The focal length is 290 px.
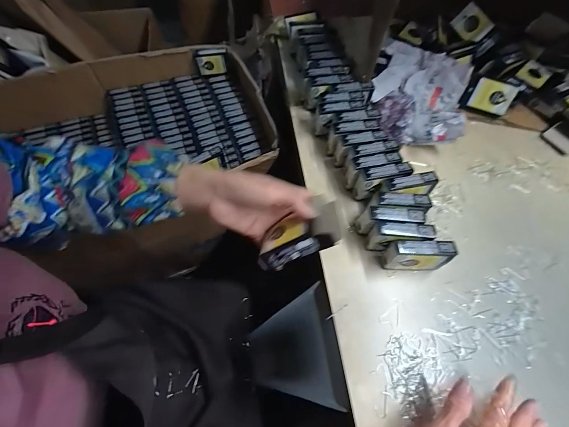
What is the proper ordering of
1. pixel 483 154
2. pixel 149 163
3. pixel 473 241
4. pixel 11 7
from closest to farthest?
1. pixel 149 163
2. pixel 473 241
3. pixel 483 154
4. pixel 11 7

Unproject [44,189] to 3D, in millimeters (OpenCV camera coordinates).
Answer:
(-249, -25, 299)

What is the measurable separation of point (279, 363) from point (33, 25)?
1007mm

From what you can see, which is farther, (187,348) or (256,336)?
(187,348)

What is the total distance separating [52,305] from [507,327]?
19.81 inches

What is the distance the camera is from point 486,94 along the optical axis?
0.50 meters

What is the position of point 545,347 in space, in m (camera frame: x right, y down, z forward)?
(0.323, 0.166, 0.355)

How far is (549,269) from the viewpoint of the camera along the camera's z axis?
1.323ft

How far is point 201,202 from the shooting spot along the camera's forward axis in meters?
0.32

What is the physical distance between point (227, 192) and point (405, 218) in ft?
0.74

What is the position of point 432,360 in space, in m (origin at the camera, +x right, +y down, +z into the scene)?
(0.176, 0.175, 0.341)

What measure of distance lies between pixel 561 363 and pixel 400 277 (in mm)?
207

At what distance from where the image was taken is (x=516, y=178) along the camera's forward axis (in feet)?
1.54

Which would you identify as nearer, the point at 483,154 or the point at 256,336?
the point at 256,336

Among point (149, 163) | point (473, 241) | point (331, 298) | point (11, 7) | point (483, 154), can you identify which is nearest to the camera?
point (149, 163)

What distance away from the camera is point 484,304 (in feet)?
1.23

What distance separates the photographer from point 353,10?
749mm

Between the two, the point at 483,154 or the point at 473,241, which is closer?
the point at 473,241

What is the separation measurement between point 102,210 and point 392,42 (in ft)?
1.76

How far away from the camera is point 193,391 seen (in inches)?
18.55

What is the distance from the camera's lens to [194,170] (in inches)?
12.45

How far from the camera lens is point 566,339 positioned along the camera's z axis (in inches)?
14.16

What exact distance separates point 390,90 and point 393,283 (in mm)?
342
